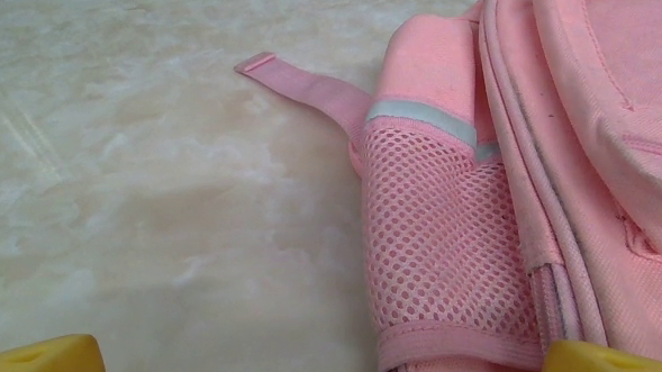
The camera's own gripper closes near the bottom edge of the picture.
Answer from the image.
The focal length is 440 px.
- You're looking through the wrist camera. How would you move to aim straight at the bag at pixel (518, 135) in millimeters? Leave out the unit. Positive means right and up.
= (+67, +26)
- How far is the fingertip position from the grey strip at pixel (453, 126) in millimeters? Leave out the unit.
= 107
